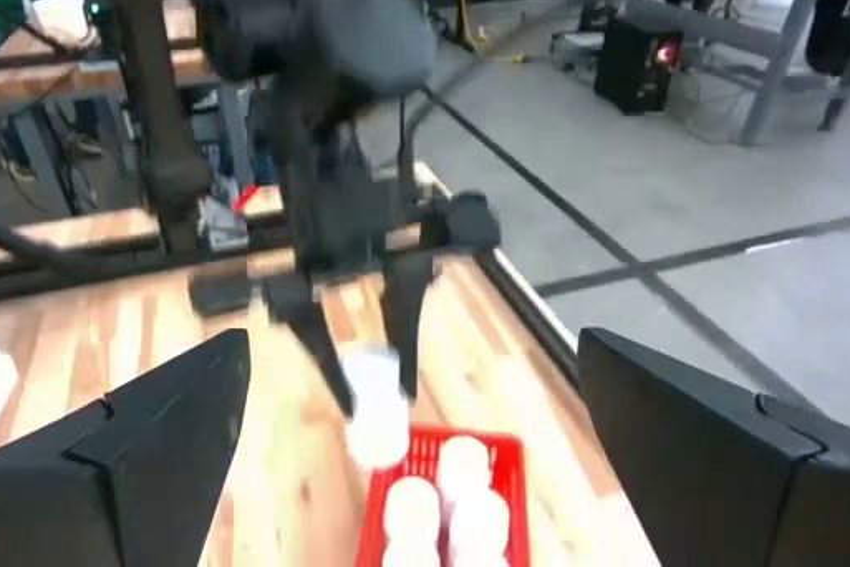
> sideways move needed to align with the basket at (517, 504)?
Something like 3.6in to the right.
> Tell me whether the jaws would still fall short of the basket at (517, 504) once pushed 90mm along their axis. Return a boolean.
true
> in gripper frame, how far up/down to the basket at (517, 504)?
It's 9.6in down.
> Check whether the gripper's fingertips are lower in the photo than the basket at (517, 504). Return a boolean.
False.
